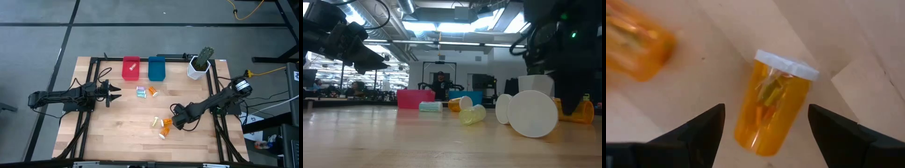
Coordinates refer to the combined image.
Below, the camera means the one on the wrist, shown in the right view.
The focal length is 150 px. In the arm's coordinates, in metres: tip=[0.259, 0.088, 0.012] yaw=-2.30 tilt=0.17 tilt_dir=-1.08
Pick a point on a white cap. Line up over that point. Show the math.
White cap: pixel (786, 65)
Going straight down, the gripper lands at: (769, 109)
Offset right in the picture: about 0.008 m
Offset up in the picture: about 0.034 m
Picture right, in the arm's axes = (cos(yaw), sin(yaw)) = (cos(-2.30), sin(-2.30)) = (-0.666, -0.746)
Picture up, in the arm's axes = (-sin(yaw), cos(yaw)) = (0.746, -0.666)
Move = offset right * picture right + offset up * picture up = 0.008 * (-0.666, -0.746) + 0.034 * (0.746, -0.666) = (0.020, -0.029) m
New position = tip + move = (0.259, 0.088) + (0.020, -0.029) = (0.279, 0.059) m
Length of the move = sqrt(0.020^2 + (-0.029)^2) = 0.035 m
Lined up to begin with (within 0.02 m)? 0.035 >= 0.02, so no
